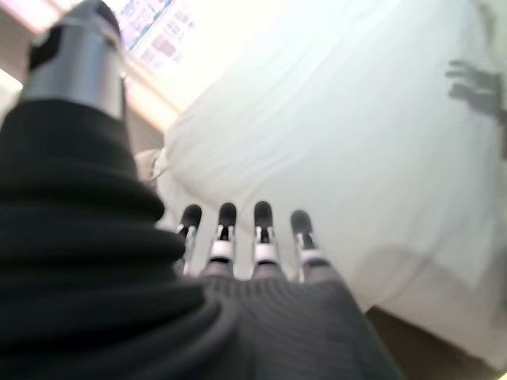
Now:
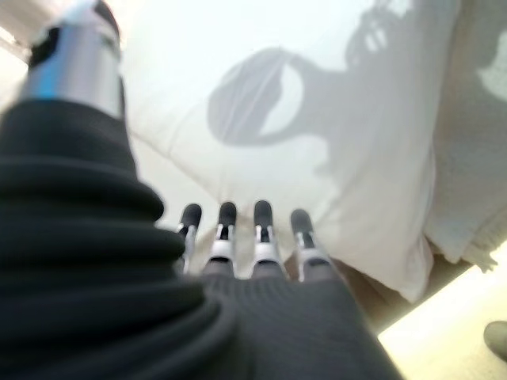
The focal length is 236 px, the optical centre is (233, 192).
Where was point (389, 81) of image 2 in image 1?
[453, 203]
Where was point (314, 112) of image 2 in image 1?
[386, 225]
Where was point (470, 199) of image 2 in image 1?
out of view
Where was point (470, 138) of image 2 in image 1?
out of view
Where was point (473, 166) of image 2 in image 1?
out of view
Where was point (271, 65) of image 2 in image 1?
[339, 180]
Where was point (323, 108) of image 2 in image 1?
[395, 223]
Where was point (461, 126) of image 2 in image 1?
out of view
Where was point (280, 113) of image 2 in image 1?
[354, 223]
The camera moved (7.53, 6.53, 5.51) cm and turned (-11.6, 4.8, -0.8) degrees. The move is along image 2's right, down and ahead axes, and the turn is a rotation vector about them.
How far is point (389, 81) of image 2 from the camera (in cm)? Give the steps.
Match in image 1: (453, 203)
Lens distortion: small
Without the rotation = (453, 203) rotated by (11.6, -4.8, 0.8) degrees = (421, 159)
Disparity in y = 159 - 81 = 78 px
Pixels from centre = 159 - 192 = -33 px
Depth = (focal length * move down - pixels from centre * move ahead) / disparity = (236 * 6.53 - (-33) * 5.51) / 78 = (1541.08 - (-181.83)) / 78 = 1722.91 / 78 = 22.1 cm
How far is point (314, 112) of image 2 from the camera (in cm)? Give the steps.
Match in image 1: (386, 225)
Lens distortion: small
Without the rotation = (386, 225) rotated by (11.6, -4.8, 0.8) degrees = (358, 178)
Disparity in y = 178 - 112 = 66 px
Pixels from centre = 178 - 192 = -14 px
Depth = (focal length * move down - pixels from centre * move ahead) / disparity = (236 * 6.53 - (-14) * 5.51) / 66 = (1541.08 - (-77.14)) / 66 = 1618.22 / 66 = 24.5 cm
